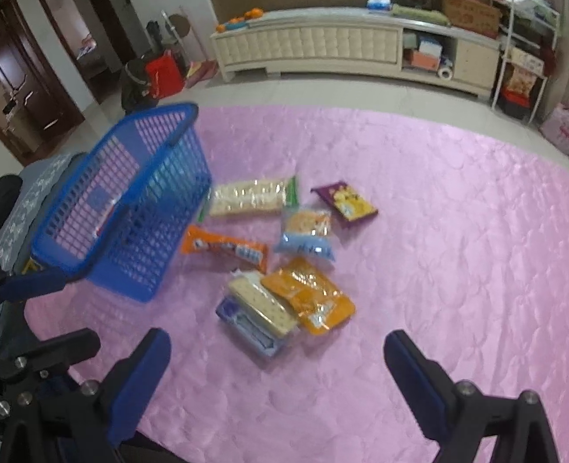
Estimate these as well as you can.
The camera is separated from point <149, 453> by 18.0 cm.
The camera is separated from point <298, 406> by 20.8 cm.
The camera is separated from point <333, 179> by 35.7 cm.
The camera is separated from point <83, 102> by 200.6 cm.
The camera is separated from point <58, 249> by 27.1 cm.
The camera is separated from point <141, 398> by 7.0 cm.
